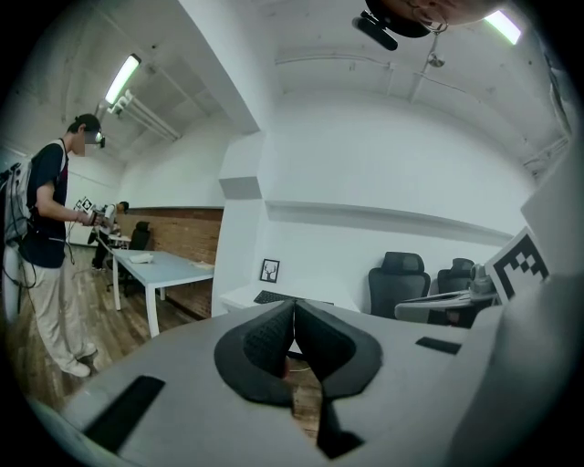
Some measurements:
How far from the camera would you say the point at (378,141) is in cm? I'd say 103.9 centimetres.
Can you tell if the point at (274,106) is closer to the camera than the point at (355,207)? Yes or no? no
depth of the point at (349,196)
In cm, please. The point at (349,196) sits about 104.0 centimetres away.
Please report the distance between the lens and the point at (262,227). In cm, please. Roughly 121.8 centimetres from the viewpoint.
